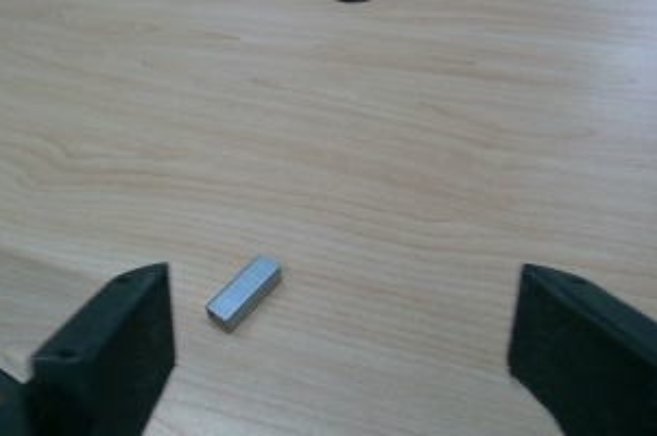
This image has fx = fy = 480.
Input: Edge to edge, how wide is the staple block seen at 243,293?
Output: Approx. 0.6 inches
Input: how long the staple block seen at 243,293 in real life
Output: Approx. 1.4 inches
